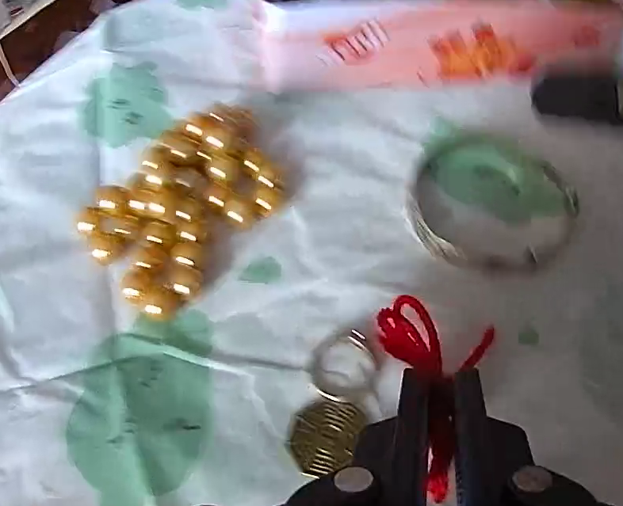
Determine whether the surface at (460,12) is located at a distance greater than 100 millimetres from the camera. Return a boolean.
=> True
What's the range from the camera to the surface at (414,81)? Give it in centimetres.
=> 22.4 centimetres.
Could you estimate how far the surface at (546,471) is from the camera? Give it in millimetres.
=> 70 millimetres.
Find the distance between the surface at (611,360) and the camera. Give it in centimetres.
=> 12.9 centimetres.
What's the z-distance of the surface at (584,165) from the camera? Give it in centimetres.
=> 18.7 centimetres.
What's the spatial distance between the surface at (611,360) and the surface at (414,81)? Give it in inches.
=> 6.3 inches.
